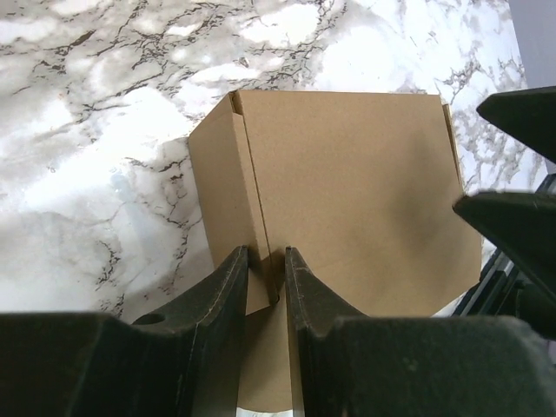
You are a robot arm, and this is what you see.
[request] Say the depth of the spot at pixel 109,16. Use cm. Digits only.
[reply] 16.0
[request] Say the depth of the spot at pixel 43,109. Use cm. Digits only.
[reply] 14.2
[request] Say the depth of the spot at pixel 508,88. Use cm. Digits only.
[reply] 46.2
[request] Say the depth of the spot at pixel 393,302. Use cm. Digits only.
[reply] 18.6
[request] Say the depth of the spot at pixel 301,164. Use cm. Digits only.
[reply] 15.7
[request] Say the depth of the spot at pixel 482,168. Use cm. Digits only.
[reply] 39.5
[request] depth from camera for the spot at pixel 354,298
Use cm. Digits only.
[reply] 16.9
